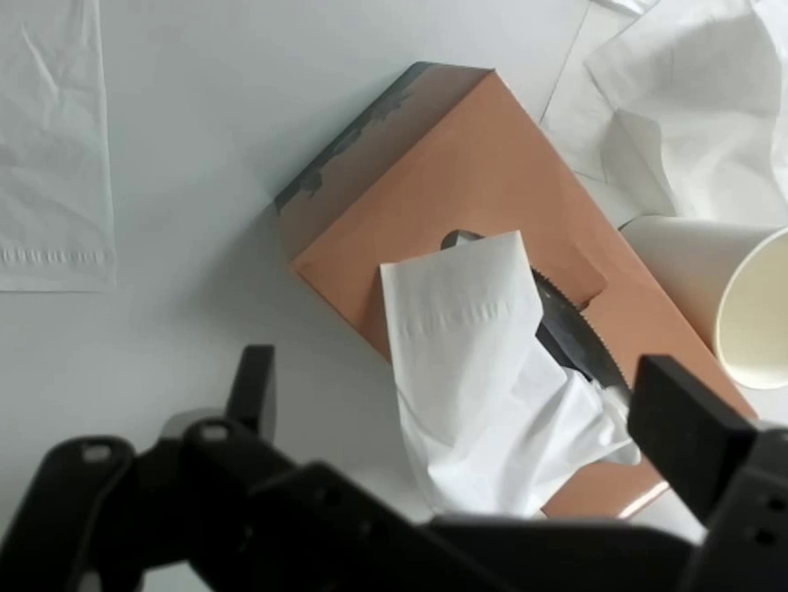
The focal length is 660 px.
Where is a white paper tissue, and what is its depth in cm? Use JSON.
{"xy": [473, 369], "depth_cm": 25.8}
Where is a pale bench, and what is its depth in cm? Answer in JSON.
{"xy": [184, 98], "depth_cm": 36.4}
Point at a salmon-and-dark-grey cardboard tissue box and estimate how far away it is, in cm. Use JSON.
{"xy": [456, 169], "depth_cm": 27.1}
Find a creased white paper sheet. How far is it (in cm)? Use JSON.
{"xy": [3, 169], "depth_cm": 36.5}
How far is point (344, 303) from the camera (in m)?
0.286
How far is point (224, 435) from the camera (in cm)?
11.5
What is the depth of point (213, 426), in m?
0.116
